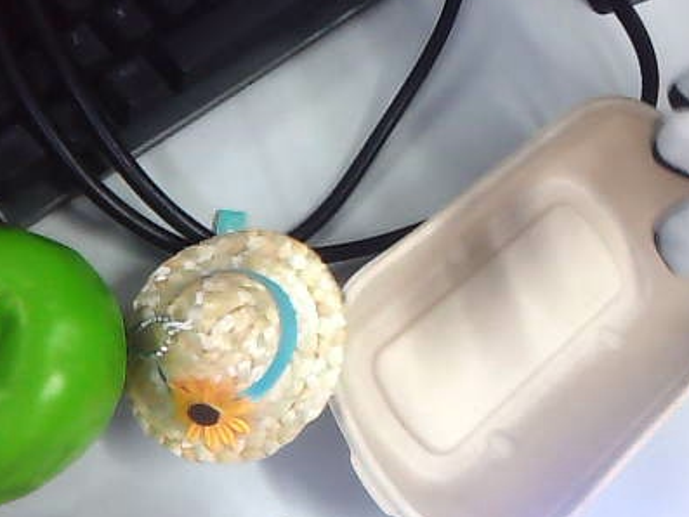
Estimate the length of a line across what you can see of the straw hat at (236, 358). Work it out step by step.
Real span ≈ 7.4 cm
Edge pixels: (236, 231), (236, 460)
Span in the image = 460 - 231 = 229 px
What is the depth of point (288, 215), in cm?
31.9
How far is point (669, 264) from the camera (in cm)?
22.3
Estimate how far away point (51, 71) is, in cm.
26.4
